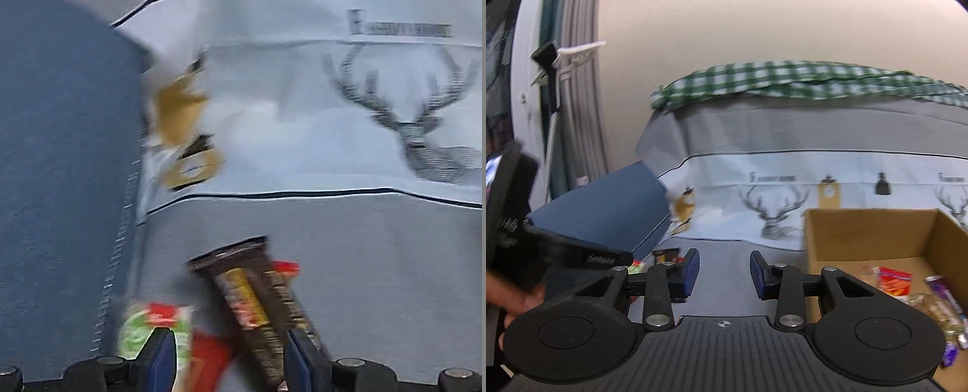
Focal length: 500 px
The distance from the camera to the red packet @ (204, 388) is 27.0cm.
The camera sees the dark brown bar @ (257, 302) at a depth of 28.7cm.
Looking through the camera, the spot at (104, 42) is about 36.7cm away.
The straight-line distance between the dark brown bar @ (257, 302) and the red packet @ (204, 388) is 6.0cm.
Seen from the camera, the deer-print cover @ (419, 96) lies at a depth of 52.2cm.
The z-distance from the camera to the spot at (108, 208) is 30.8cm.
